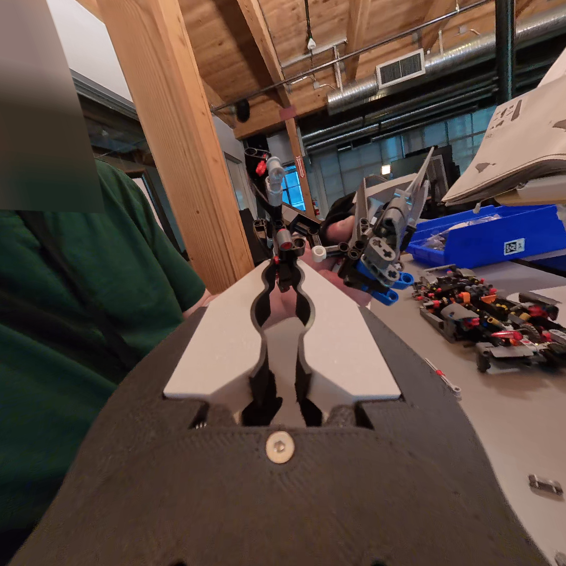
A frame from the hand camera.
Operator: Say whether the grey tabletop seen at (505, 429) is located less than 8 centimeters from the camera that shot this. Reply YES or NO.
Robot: NO
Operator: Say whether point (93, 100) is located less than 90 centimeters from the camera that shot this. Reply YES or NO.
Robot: NO
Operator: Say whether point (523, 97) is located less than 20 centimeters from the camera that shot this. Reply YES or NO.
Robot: NO
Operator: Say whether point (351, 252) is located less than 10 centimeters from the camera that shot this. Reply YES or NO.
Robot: NO
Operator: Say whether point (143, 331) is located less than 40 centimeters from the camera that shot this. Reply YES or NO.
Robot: YES
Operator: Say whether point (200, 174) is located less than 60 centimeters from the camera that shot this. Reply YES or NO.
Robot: NO
